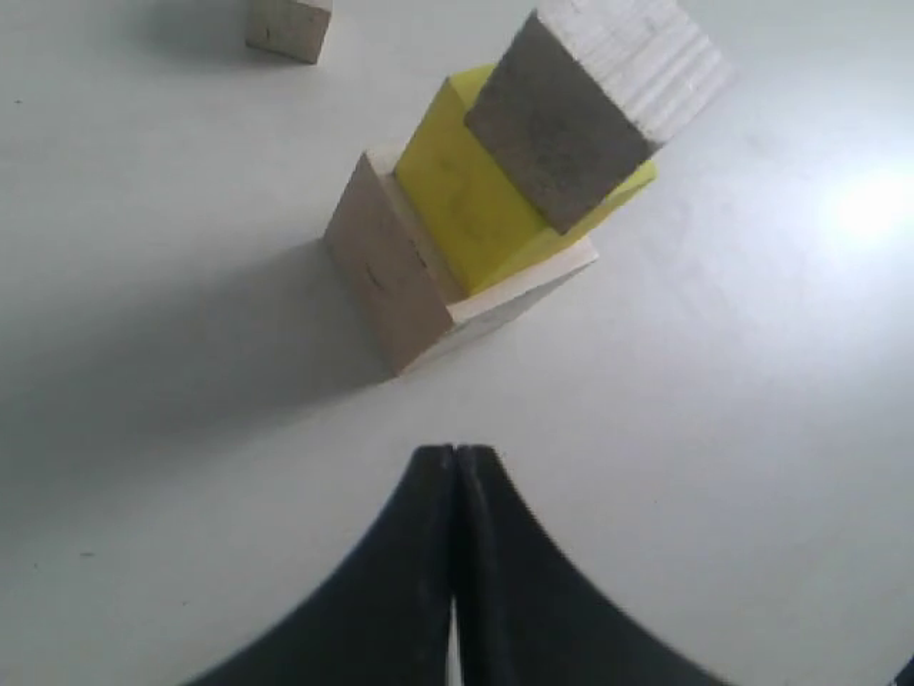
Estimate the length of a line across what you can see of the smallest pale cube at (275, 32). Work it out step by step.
Physical size ≈ 4.1 cm
Opposite edges: (246, 32), (326, 32)
Size in the image = 326 − 246 = 80 px
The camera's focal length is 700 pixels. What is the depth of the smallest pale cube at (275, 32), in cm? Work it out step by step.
Depth = focal length × physical size ÷ size in the image = 700 × 4.1 ÷ 80 = 35.9 cm
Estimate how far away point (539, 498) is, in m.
0.341
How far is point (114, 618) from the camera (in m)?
0.262
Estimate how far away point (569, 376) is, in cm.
37.2
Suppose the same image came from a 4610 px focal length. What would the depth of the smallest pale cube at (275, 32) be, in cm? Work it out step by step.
Depth = focal length × physical size ÷ size in the image = 4610 × 4.1 ÷ 80 = 236.3 cm
